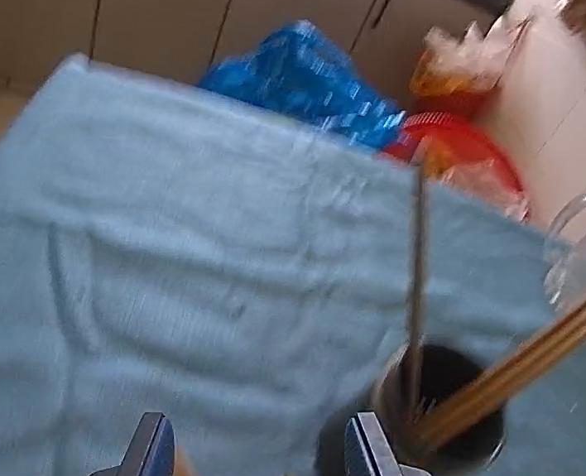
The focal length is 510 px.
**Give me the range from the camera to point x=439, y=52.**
Somewhere near 1161 mm.

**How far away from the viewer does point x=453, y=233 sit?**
I'd estimate 539 mm.

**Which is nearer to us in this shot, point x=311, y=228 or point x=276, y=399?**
Point x=276, y=399.

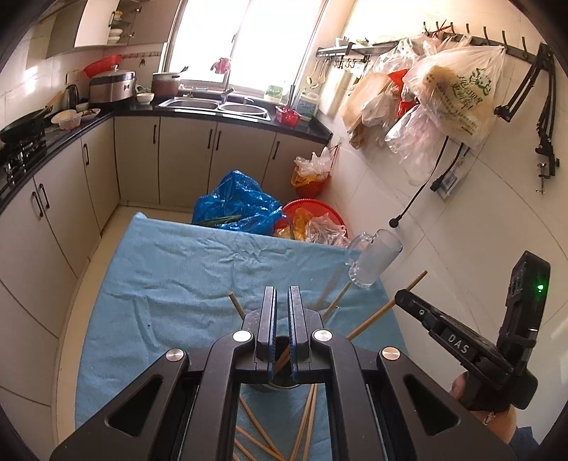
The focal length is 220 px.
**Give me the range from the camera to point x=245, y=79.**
Somewhere near 1435 mm.

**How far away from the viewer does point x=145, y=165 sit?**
I'd estimate 1214 mm.

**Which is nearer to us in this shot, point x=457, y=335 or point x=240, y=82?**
Point x=457, y=335.

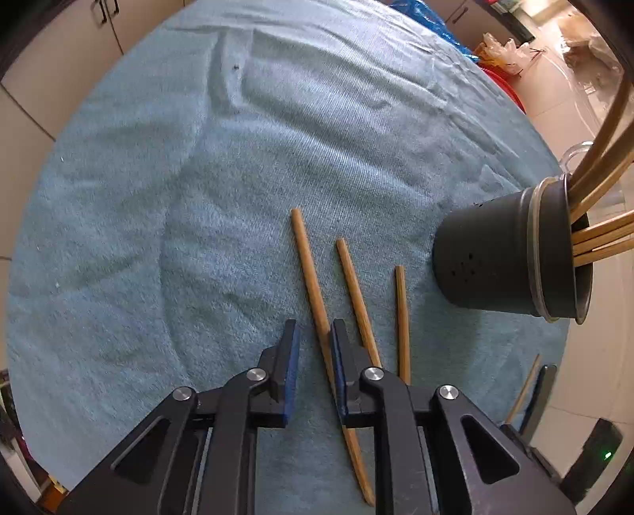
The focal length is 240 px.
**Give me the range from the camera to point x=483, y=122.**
Somewhere near 196 mm.

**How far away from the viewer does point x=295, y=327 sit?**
I'd estimate 117 mm.

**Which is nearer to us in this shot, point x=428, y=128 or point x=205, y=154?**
Point x=205, y=154.

